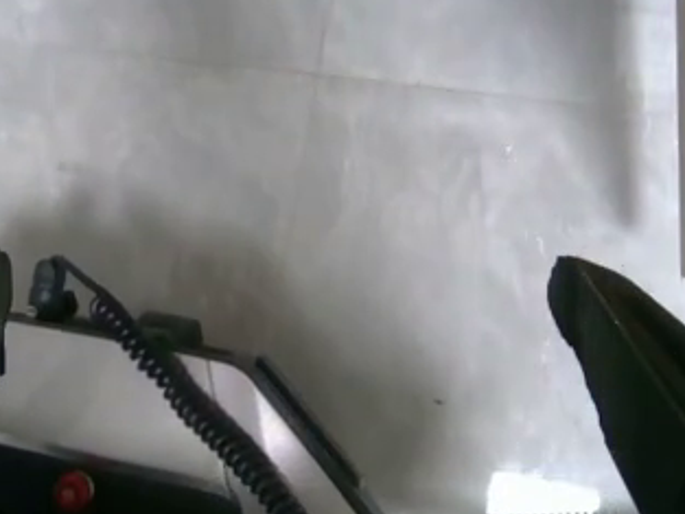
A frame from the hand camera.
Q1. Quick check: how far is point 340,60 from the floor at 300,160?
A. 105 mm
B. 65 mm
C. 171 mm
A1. A. 105 mm

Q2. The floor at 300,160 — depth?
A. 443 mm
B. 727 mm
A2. B. 727 mm

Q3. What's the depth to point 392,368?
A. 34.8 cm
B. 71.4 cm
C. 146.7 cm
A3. B. 71.4 cm

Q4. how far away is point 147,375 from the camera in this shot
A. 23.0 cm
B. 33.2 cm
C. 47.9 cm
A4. C. 47.9 cm

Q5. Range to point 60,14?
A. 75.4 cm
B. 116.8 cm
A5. A. 75.4 cm

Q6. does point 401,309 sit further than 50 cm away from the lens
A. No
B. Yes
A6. B. Yes

